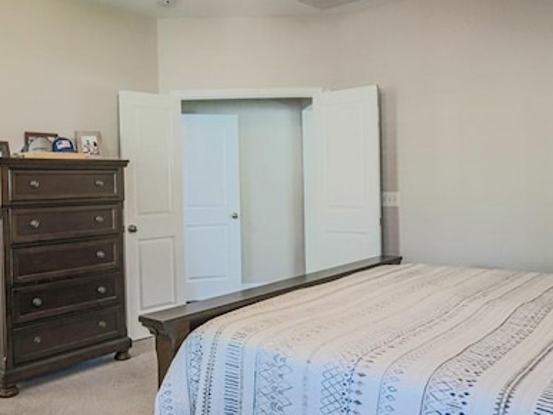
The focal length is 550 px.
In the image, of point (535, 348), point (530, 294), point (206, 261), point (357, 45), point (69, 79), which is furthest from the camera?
point (206, 261)

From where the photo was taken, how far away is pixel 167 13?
4.27 metres

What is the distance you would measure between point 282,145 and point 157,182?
1.96m

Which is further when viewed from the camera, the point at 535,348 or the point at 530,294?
the point at 530,294

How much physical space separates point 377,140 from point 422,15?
39.6 inches

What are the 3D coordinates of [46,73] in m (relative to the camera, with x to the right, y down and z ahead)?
(-1.59, -0.93, 3.64)

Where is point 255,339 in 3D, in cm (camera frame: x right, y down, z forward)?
(-7, 42, 177)

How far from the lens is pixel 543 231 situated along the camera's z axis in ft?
12.7

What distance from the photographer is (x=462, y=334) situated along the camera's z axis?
1.82 meters

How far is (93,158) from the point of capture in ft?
11.4

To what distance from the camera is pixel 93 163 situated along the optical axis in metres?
3.46

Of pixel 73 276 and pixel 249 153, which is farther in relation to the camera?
pixel 249 153

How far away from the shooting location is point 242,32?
14.7ft

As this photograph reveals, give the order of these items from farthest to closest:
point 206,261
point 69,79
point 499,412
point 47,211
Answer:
1. point 206,261
2. point 69,79
3. point 47,211
4. point 499,412

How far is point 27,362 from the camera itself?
3.11m

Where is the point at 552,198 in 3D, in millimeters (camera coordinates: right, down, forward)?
(1813, -66, 3818)

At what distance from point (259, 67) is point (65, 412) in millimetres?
2972

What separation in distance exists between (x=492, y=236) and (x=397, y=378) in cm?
285

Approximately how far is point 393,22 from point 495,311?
2920 mm

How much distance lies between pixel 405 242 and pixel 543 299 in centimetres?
214

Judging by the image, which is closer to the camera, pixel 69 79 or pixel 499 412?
pixel 499 412

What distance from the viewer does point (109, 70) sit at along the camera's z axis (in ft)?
13.3

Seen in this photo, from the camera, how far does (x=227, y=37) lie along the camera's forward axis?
4.47 meters
